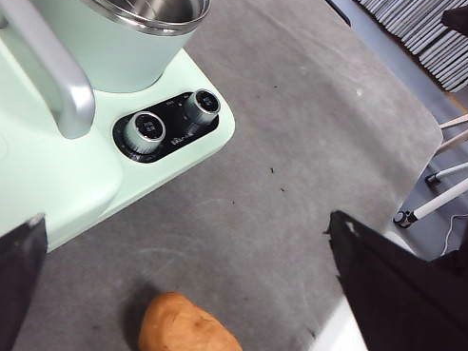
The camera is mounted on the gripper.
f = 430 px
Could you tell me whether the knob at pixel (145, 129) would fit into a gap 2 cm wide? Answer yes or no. no
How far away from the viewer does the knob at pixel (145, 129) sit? The knob at pixel (145, 129) has a depth from the camera of 37.1 cm.
